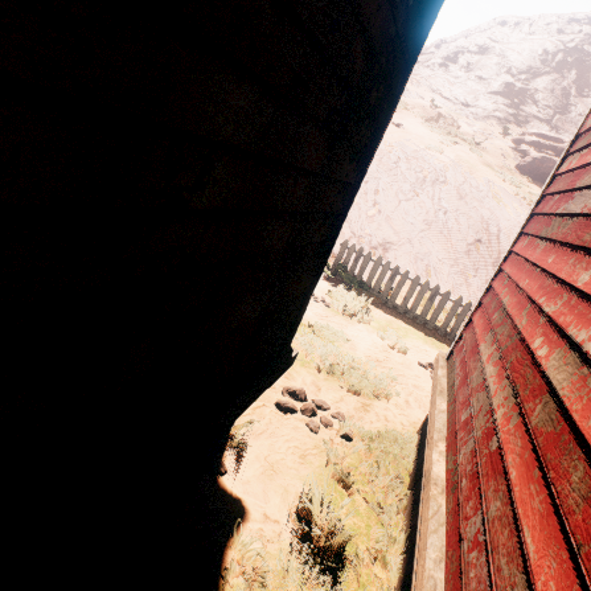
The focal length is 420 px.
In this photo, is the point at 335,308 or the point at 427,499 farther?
the point at 335,308

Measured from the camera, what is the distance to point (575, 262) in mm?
2518

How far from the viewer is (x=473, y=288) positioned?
41.2 ft

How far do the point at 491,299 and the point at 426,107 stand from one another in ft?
82.4

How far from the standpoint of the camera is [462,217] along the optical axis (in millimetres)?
14048

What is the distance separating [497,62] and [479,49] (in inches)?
136

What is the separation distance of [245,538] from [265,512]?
0.41 m

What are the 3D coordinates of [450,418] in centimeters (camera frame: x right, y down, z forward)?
(128, 101, 358)

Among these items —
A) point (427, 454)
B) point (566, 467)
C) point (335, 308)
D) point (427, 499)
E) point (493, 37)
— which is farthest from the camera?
point (493, 37)

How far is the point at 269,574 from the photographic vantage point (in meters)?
2.93

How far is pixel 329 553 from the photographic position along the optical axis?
321cm

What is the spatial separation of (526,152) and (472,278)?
13.6m

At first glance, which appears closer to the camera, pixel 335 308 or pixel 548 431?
pixel 548 431

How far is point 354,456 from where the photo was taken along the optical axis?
4455 mm

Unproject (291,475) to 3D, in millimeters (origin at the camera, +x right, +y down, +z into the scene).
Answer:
(-34, 1580, 3828)

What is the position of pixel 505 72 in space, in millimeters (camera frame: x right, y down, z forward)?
(16045, -17073, 31710)

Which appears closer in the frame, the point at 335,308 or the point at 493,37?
the point at 335,308

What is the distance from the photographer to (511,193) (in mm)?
16324

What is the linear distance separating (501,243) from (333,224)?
12.6 metres

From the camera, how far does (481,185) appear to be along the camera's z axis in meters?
15.5

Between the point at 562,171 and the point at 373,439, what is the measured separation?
3360 millimetres

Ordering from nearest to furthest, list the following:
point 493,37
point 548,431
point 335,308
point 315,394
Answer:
1. point 548,431
2. point 315,394
3. point 335,308
4. point 493,37

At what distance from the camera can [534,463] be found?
5.99 ft
